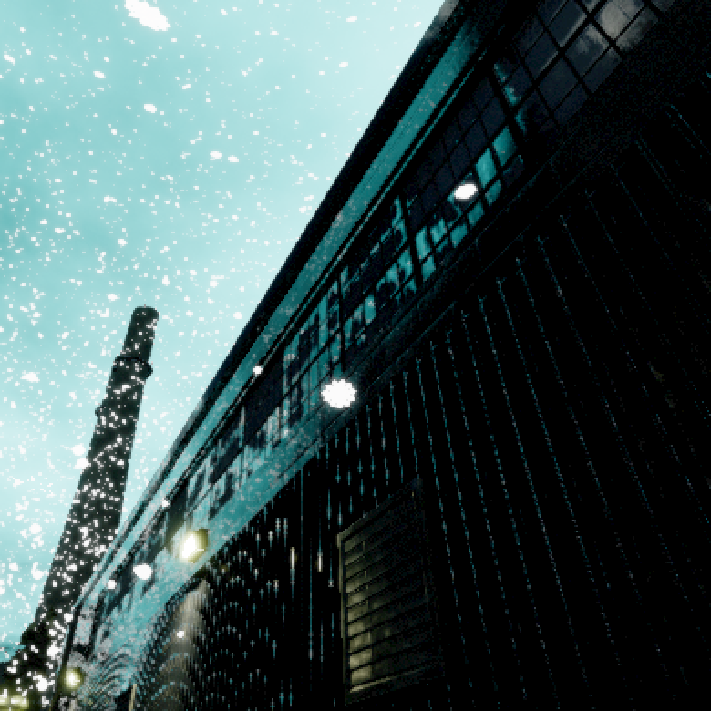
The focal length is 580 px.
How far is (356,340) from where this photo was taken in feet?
17.3

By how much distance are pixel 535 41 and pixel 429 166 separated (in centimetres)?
122

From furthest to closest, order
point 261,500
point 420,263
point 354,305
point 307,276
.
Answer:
1. point 307,276
2. point 261,500
3. point 354,305
4. point 420,263

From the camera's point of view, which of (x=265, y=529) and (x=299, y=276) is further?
(x=299, y=276)

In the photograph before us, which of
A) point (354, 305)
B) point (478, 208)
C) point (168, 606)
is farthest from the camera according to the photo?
point (168, 606)

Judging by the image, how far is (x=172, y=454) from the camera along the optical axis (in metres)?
10.2

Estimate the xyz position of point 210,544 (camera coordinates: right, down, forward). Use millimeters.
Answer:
(-1777, 2258, 7114)

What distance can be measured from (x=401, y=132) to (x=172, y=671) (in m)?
6.64

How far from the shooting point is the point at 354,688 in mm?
3634

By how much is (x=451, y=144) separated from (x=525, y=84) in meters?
0.81

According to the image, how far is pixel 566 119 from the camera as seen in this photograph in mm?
3488

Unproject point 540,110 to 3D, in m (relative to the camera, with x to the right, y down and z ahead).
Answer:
(1.15, -1.56, 3.73)

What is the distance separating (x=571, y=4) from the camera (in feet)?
12.2

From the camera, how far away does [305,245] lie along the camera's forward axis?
648cm

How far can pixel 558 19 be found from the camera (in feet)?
12.4

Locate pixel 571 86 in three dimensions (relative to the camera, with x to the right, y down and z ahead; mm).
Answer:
(1266, -1605, 3516)

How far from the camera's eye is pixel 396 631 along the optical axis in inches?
135

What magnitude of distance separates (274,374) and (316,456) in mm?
2276

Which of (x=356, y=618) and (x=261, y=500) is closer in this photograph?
(x=356, y=618)

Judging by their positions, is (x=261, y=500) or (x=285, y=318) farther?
(x=285, y=318)

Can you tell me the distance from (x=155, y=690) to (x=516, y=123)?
7731mm

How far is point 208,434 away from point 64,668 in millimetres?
12287

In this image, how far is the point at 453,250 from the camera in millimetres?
3935
